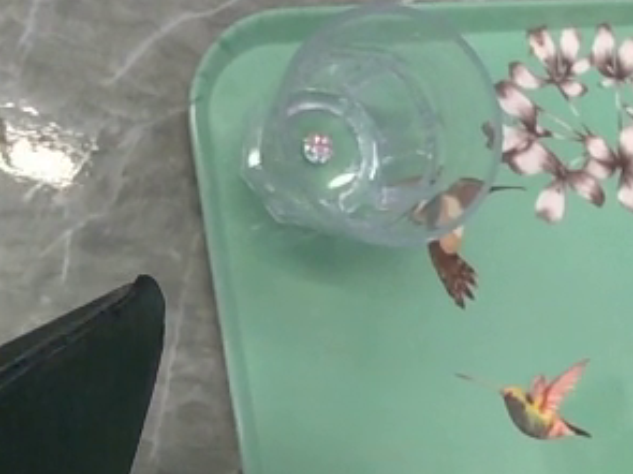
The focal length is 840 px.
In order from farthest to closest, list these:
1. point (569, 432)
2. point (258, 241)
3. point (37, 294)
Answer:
point (569, 432) → point (258, 241) → point (37, 294)

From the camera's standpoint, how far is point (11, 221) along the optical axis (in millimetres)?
334

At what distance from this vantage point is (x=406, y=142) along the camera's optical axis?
377mm

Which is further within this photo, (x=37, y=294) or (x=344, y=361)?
(x=344, y=361)

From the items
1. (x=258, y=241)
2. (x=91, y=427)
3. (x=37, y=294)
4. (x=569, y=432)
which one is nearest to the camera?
(x=91, y=427)

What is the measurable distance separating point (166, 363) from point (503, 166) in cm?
18.0

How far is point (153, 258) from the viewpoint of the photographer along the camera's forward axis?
35.1cm

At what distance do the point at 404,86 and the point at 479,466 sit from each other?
0.181 meters

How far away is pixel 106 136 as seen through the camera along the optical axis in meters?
0.346

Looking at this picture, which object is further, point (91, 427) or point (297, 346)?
point (297, 346)

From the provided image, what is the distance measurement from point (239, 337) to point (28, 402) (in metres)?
0.249

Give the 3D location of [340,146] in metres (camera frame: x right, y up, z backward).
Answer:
(0.011, 0.039, -0.367)

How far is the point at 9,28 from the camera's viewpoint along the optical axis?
13.18 inches

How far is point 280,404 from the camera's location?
0.362m

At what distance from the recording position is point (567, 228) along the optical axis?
0.413m

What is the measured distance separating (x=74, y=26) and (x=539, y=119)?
0.218 metres

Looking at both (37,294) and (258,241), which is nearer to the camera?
(37,294)

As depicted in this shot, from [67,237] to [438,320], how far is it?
6.46 inches

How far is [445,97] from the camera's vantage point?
384 mm

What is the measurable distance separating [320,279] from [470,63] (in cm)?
12.5

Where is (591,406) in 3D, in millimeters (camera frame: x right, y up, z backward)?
(139, -86, -415)

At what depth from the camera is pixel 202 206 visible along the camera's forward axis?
0.355 metres

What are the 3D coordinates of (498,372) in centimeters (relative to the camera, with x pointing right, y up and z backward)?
(8.8, -6.5, -39.7)
